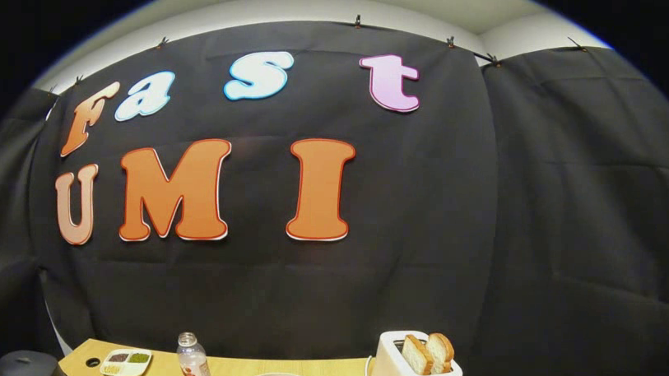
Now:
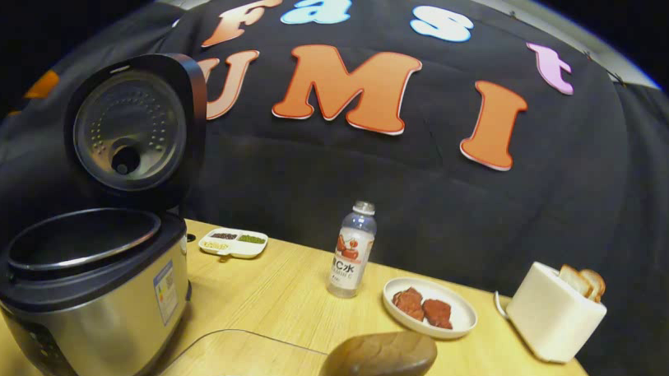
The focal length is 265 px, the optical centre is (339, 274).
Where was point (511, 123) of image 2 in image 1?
[338, 180]
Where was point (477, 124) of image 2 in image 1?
[300, 197]
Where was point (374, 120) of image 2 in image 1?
[200, 228]
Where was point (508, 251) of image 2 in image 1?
[373, 312]
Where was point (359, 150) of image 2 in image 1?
[197, 261]
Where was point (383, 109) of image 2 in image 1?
[205, 214]
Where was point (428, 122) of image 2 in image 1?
[249, 214]
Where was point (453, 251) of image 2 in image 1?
[313, 330]
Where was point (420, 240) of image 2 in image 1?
[278, 328]
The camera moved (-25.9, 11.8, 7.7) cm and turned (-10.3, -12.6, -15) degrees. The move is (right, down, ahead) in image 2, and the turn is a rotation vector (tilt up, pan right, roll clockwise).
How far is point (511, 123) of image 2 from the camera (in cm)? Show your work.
Match in image 1: (338, 180)
Lens distortion: too large to triangulate
Depth by eye: about 49.5 cm
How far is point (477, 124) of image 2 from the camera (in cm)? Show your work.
Match in image 1: (300, 197)
Lens distortion: too large to triangulate
Depth by eye: about 52.3 cm
